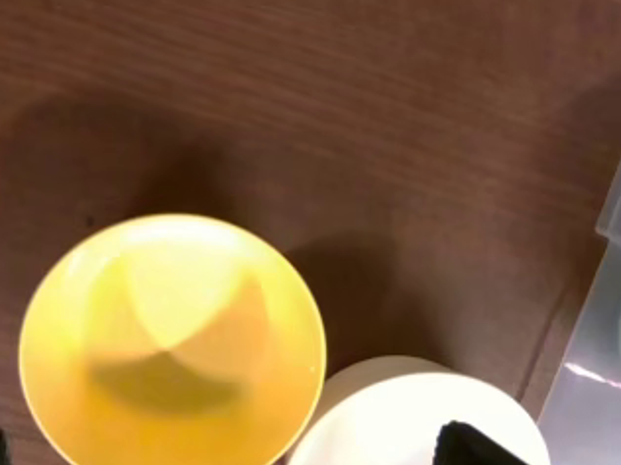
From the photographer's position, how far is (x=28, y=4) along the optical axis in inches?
9.90

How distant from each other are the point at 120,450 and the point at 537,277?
0.690ft

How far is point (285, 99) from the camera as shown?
0.919 ft

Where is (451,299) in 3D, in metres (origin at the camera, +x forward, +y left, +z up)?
(0.315, -0.066, -0.032)

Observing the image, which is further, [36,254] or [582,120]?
[582,120]

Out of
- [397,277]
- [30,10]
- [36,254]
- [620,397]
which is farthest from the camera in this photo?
[620,397]

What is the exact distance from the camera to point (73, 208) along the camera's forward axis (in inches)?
10.70

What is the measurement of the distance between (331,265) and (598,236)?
0.427ft

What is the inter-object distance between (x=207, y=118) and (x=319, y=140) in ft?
0.17

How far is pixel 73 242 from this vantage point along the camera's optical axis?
275 millimetres

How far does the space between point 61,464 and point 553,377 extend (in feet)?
0.81

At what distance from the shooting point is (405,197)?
0.985 ft

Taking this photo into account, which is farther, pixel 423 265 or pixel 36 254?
pixel 423 265

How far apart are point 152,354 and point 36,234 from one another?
76mm

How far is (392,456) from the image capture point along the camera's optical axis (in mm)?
326

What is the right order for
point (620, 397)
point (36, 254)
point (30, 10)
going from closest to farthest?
point (30, 10)
point (36, 254)
point (620, 397)

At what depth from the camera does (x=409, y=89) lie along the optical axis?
0.951ft

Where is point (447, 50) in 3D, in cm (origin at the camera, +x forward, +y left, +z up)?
(29.0, -5.9, 8.0)

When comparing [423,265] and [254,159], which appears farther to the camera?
[423,265]

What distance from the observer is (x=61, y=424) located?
0.25 meters

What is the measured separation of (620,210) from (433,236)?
90 mm

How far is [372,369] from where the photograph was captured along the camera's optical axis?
0.29 meters

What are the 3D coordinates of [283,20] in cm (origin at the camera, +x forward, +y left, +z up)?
(27.3, 1.2, 9.1)
